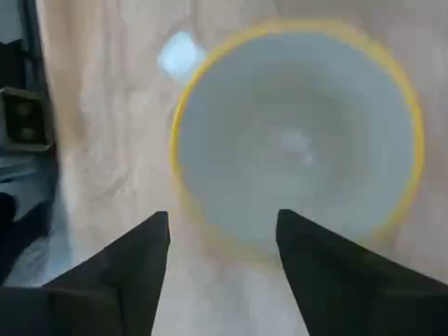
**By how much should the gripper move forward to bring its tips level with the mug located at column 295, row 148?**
10.6 cm

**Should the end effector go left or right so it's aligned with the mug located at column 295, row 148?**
right

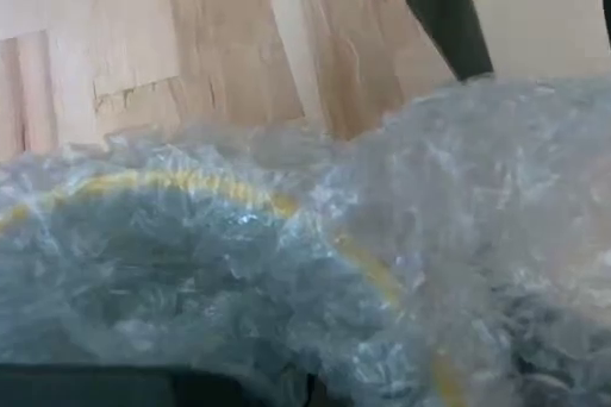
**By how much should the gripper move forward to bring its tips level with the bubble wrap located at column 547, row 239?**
5.1 cm

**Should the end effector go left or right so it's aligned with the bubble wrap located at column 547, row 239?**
right

